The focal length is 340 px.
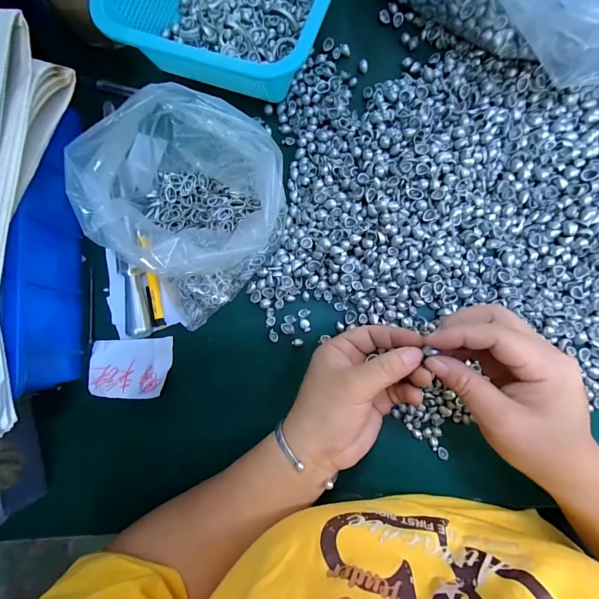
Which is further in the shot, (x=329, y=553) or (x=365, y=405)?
(x=365, y=405)

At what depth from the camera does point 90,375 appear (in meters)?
0.315

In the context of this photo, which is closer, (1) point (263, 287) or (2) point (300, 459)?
(2) point (300, 459)

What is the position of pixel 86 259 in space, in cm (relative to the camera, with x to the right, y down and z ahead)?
(-20.7, -3.9, 33.3)

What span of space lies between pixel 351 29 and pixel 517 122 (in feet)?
0.625

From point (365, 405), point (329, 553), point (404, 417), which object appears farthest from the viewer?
point (404, 417)

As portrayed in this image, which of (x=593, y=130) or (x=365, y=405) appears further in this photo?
(x=593, y=130)

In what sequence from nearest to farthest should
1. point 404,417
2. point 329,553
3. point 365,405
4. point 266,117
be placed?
point 329,553 < point 365,405 < point 404,417 < point 266,117

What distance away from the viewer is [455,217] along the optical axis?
31.1cm

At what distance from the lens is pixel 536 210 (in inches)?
12.07

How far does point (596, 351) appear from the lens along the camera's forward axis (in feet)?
0.958

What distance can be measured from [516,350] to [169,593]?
0.846 ft

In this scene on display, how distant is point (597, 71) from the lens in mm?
306

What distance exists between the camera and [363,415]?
22.9 cm

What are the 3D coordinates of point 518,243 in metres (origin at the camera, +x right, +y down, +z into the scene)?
(0.196, -0.050, 0.306)

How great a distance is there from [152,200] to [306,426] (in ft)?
0.765

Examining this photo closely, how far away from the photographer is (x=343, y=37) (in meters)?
0.350

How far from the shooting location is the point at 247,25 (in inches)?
13.54

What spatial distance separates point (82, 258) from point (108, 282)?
3.4 centimetres

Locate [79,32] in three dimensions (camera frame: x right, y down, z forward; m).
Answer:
(-0.225, -0.274, 0.350)

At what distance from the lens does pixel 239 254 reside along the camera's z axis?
1.018 ft

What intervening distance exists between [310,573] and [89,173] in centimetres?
30.1

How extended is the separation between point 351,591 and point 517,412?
0.436 feet
